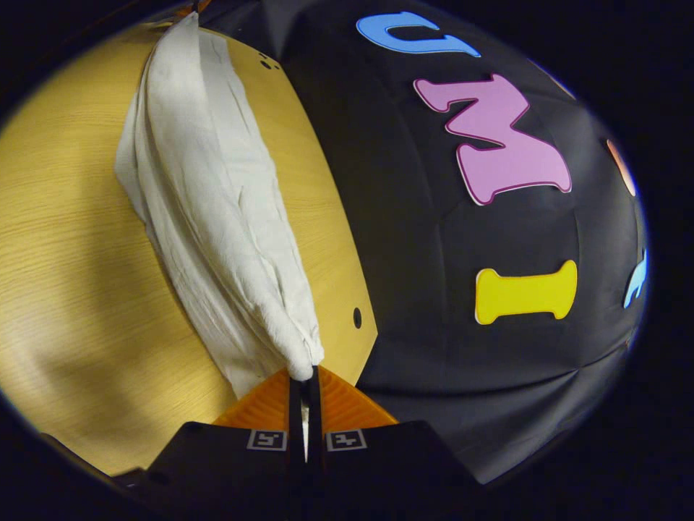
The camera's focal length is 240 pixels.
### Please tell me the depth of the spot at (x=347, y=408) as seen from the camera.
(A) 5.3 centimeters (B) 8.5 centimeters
B

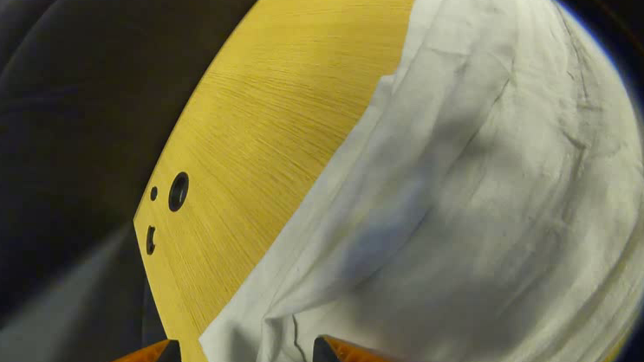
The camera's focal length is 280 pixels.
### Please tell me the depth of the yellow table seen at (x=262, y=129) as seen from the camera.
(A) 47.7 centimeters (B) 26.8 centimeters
B

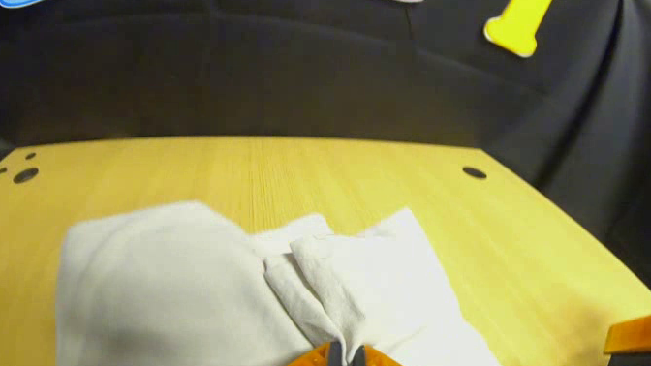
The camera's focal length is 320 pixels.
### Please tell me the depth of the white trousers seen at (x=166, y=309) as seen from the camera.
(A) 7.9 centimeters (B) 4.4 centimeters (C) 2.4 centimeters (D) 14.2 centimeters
D

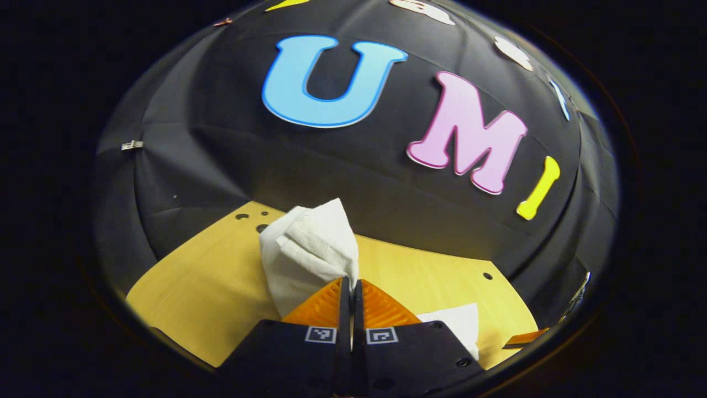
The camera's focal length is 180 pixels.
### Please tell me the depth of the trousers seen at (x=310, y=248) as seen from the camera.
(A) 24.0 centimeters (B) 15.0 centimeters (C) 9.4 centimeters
B

